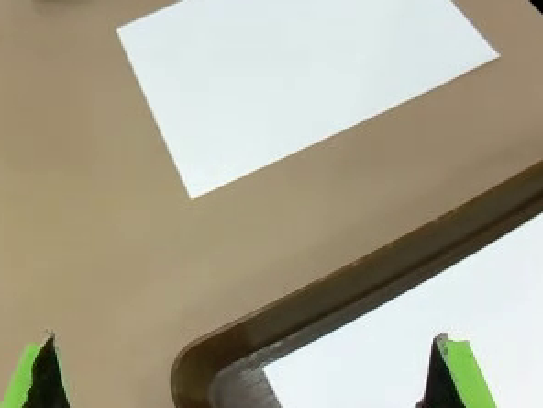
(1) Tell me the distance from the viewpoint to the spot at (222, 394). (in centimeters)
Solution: Approximately 45.0 centimeters.
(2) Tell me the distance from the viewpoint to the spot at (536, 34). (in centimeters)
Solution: Approximately 56.4 centimeters.
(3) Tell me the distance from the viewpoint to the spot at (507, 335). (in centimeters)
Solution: Approximately 44.4 centimeters.
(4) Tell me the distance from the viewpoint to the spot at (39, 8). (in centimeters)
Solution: Approximately 64.9 centimeters.
